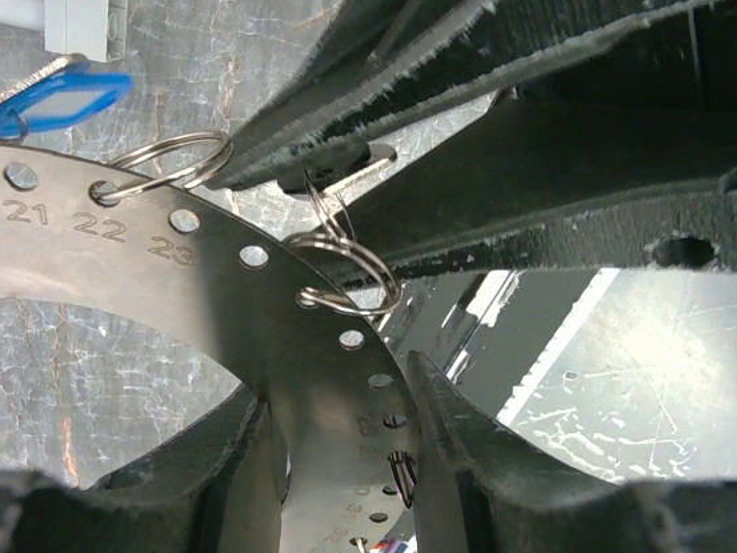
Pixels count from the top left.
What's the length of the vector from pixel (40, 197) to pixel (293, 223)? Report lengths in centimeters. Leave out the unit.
27.6
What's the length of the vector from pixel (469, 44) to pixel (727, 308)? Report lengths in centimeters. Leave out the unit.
40.2
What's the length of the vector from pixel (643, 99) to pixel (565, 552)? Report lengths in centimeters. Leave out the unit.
9.7
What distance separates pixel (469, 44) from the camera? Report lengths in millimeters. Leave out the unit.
85
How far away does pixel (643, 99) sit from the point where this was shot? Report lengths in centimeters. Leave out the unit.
11.0
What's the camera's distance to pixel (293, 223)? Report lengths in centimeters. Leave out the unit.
35.5
